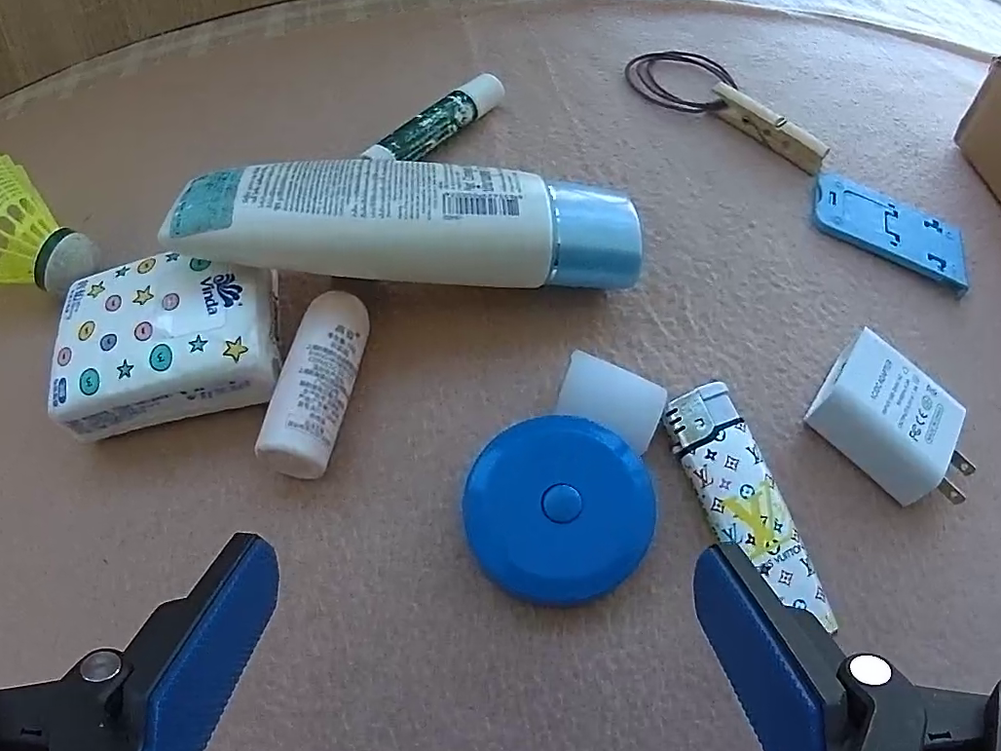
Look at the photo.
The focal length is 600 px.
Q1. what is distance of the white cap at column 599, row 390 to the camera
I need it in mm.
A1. About 163 mm

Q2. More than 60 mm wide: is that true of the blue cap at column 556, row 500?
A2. No

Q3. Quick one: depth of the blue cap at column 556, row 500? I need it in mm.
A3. About 146 mm

